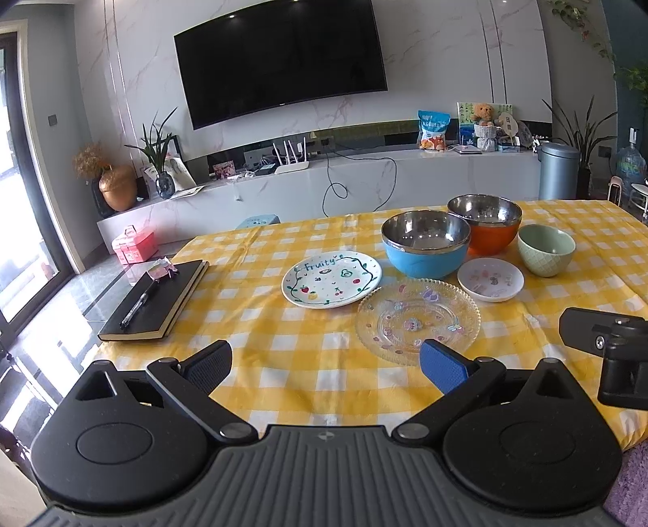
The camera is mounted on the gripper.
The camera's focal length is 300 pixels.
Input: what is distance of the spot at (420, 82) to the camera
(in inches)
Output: 55.1 inches
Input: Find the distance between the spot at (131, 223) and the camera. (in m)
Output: 1.768 metres
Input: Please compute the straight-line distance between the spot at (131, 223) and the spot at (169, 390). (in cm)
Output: 216.5 centimetres
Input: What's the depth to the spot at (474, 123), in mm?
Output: 1445 millimetres
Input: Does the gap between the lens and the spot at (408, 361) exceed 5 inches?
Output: yes
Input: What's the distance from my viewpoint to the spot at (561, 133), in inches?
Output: 53.7 inches
